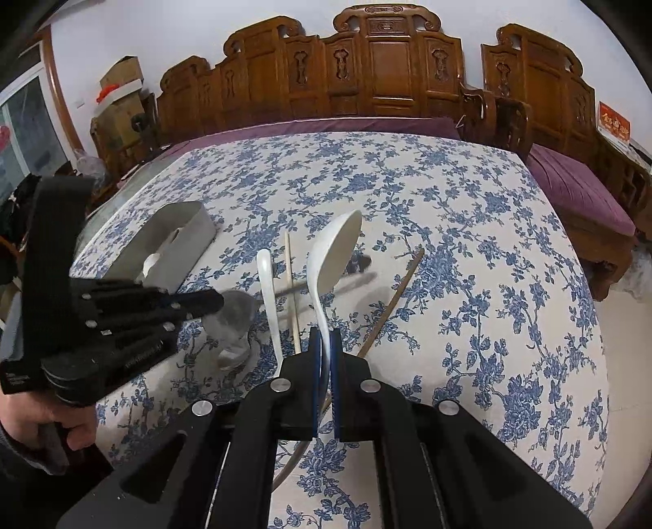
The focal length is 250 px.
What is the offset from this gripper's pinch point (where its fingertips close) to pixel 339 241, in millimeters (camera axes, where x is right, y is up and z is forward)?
(8, 57, 23)

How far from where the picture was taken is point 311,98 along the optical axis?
3.517 feet

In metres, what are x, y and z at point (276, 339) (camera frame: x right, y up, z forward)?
(-0.044, -0.060, 0.223)

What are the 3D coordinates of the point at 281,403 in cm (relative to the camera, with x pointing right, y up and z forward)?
(-1.4, -4.2, 7.4)

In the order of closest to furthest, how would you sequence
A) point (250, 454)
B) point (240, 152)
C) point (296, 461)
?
point (250, 454)
point (296, 461)
point (240, 152)

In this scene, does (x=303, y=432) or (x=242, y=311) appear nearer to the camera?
(x=303, y=432)

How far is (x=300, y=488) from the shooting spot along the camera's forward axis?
141 millimetres

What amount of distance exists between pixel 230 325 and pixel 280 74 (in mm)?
1413

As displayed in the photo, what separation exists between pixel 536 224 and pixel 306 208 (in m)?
0.367

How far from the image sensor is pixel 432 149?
464mm

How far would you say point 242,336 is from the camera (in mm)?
213

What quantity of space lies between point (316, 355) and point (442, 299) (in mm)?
182

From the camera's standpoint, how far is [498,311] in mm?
212

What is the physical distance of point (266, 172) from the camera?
481 mm

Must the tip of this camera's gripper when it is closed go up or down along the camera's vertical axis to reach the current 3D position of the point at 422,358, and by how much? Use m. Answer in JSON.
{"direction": "down", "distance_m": 0.037}

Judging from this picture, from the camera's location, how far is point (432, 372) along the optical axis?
7.47 inches

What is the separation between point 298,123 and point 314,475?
4.270ft

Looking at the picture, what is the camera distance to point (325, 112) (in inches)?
43.09

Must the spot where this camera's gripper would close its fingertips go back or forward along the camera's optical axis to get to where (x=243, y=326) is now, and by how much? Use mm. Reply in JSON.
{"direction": "forward", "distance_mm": 79}

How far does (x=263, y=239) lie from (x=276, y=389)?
0.926 feet

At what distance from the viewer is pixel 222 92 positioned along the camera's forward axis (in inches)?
46.25

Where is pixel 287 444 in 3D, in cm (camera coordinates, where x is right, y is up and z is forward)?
(-2.9, -13.7, 16.8)

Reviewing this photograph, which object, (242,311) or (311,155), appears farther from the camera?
(311,155)

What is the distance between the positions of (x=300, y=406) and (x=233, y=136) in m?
1.423

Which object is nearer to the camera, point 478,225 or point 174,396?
point 174,396

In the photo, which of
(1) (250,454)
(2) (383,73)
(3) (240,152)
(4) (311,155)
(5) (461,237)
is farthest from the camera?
(2) (383,73)

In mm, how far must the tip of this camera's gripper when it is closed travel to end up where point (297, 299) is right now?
136
